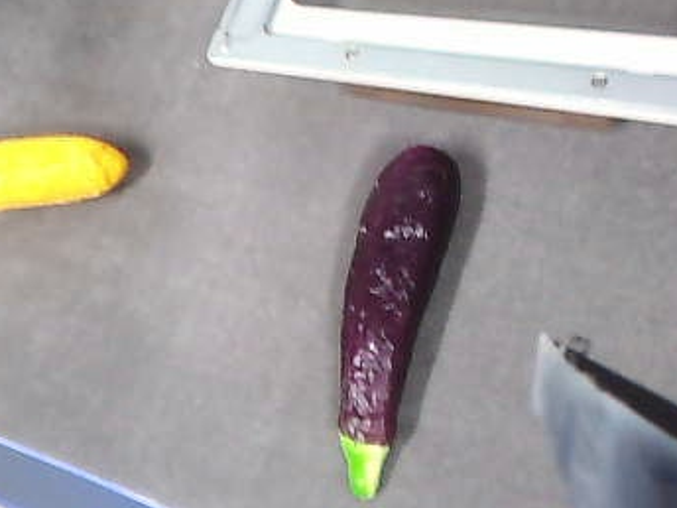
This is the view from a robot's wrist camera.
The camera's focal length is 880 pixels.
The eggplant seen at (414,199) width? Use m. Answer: Best guess: 0.036 meters.
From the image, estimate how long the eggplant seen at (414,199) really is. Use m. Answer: That's around 0.152 meters.
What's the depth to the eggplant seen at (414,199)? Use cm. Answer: Somewhere near 42.6 centimeters.
